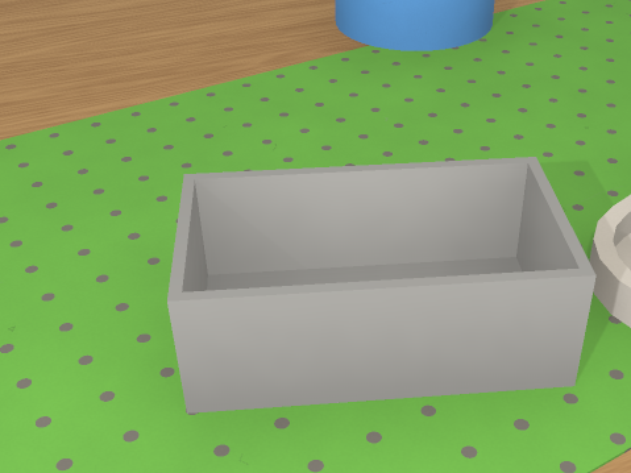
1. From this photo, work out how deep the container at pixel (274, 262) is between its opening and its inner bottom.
About 3.5 centimeters
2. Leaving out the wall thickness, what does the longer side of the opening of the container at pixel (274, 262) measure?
About 9.9 centimeters
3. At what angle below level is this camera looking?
About 34°
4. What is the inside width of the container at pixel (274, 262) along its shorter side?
About 5.4 centimeters
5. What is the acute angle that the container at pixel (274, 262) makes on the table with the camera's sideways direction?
About 3°
